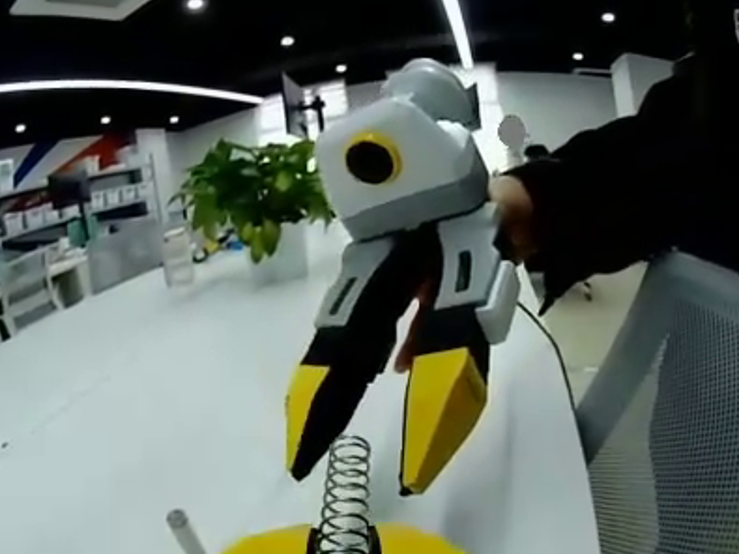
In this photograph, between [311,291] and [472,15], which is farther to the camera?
[472,15]

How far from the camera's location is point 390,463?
27.2 cm

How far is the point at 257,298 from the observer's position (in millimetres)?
751

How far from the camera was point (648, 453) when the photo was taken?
8.38 inches

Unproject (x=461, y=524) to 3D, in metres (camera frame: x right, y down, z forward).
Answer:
(0.060, 0.151, 0.206)

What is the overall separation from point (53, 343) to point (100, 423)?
475 millimetres

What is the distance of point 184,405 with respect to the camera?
37.2cm

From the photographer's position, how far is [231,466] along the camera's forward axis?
0.900ft

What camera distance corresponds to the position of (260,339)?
53.8 centimetres

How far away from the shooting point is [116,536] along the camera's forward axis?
0.632ft

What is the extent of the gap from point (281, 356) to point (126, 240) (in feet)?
10.627

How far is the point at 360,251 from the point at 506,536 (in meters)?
0.191

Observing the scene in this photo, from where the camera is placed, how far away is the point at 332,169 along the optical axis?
191 mm

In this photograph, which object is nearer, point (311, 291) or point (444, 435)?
point (444, 435)

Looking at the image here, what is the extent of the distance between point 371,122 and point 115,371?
511mm

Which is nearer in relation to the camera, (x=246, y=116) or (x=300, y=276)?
(x=300, y=276)

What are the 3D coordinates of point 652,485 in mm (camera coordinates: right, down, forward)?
(197, 130, 191)
